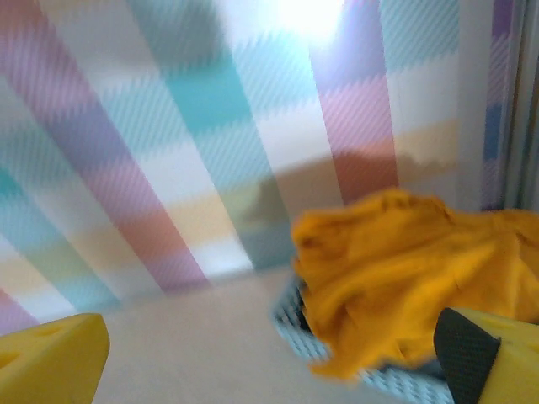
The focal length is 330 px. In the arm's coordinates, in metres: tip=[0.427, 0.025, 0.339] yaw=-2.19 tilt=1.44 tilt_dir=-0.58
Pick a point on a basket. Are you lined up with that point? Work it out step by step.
Basket: pixel (416, 387)
Where the gripper would land if lowered vertically: below the picture
Gap right in the picture ≈ 0.059 m
Gap up in the picture ≈ 0.102 m
Picture right, in the arm's axes = (cos(yaw), sin(yaw)) = (cos(-2.19), sin(-2.19)) = (-0.580, -0.814)
Picture up, in the arm's axes = (-sin(yaw), cos(yaw)) = (0.814, -0.580)
Move = gap right * picture right + gap up * picture up = 0.059 * (-0.580, -0.814) + 0.102 * (0.814, -0.580) = (0.049, -0.107) m
Target = tip + move = (0.427, 0.025) + (0.049, -0.107) = (0.476, -0.082) m
Distance to move = sqrt(0.049^2 + (-0.107)^2) = 0.118 m
Lined up (within 0.02 m)? 0.118 >= 0.02, so no
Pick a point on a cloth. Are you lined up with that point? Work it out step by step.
Cloth: pixel (384, 261)
Where the gripper would land if lowered vertically: below the picture
Gap right in the picture ≈ 0.060 m
Gap up in the picture ≈ 0.167 m
Picture right, in the arm's axes = (cos(yaw), sin(yaw)) = (cos(-2.19), sin(-2.19)) = (-0.580, -0.814)
Picture up, in the arm's axes = (-sin(yaw), cos(yaw)) = (0.814, -0.580)
Move = gap right * picture right + gap up * picture up = 0.060 * (-0.580, -0.814) + 0.167 * (0.814, -0.580) = (0.101, -0.146) m
Target = tip + move = (0.427, 0.025) + (0.101, -0.146) = (0.528, -0.121) m
Distance to move = sqrt(0.101^2 + (-0.146)^2) = 0.178 m
Lined up (within 0.02 m)? 0.178 >= 0.02, so no
